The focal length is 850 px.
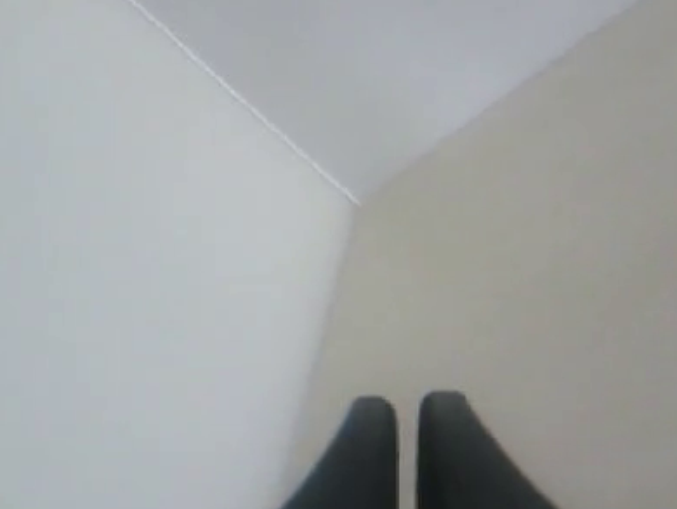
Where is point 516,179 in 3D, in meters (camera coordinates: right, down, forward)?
(0.129, -0.054, 0.612)

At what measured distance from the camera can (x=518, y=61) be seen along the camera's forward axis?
2.307ft

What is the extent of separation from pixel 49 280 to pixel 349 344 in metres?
0.21

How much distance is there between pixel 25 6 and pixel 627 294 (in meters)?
0.47

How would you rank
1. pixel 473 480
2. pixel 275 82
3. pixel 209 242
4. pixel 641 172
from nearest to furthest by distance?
pixel 473 480
pixel 641 172
pixel 209 242
pixel 275 82

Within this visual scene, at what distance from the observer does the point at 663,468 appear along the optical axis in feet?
1.11

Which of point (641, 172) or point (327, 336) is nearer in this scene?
point (641, 172)

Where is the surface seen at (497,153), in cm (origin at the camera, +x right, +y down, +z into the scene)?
(12.6, -8.0, 66.8)

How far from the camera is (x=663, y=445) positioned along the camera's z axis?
34.7 cm

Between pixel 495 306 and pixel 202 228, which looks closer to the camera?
pixel 495 306

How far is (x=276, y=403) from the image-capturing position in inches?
25.16

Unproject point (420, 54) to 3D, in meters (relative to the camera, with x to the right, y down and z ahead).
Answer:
(0.070, -0.169, 0.721)

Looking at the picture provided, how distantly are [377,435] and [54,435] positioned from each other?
0.45m

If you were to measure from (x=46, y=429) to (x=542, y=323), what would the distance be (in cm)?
29.0

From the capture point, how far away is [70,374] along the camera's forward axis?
21.05 inches

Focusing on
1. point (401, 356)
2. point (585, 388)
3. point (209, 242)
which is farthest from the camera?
point (209, 242)

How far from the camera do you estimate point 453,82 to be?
0.73 m

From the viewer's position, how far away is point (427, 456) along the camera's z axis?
97mm

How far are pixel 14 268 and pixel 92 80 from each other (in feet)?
0.59

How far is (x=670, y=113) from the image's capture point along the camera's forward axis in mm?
517

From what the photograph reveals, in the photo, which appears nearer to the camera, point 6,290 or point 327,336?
point 6,290

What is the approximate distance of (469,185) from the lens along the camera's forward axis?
666 mm

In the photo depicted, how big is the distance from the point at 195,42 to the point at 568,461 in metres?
0.52
